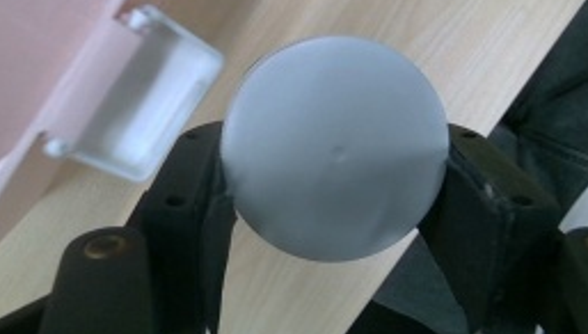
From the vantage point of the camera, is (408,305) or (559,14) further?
(408,305)

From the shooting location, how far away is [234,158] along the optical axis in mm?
89

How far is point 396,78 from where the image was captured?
0.286 feet

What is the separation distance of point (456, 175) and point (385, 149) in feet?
0.042

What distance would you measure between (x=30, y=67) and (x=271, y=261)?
0.522 ft

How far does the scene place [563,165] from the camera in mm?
385

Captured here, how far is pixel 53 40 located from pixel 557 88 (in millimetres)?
357

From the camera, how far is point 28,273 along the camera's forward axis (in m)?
0.255

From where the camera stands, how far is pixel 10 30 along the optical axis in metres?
0.221

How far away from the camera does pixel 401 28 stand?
0.261 metres

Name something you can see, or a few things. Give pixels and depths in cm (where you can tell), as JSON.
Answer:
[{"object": "white latch", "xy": [136, 113]}, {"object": "pale grey ball", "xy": [337, 147], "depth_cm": 8.8}]

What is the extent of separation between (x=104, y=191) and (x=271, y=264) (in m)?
0.099

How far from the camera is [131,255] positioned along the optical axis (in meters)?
0.067

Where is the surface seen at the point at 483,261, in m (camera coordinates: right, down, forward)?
(0.029, 0.015, 0.079)

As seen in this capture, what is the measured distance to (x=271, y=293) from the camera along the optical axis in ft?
0.942

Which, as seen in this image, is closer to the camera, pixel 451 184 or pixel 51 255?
pixel 451 184

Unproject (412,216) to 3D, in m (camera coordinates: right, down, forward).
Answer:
(0.022, 0.009, 0.093)
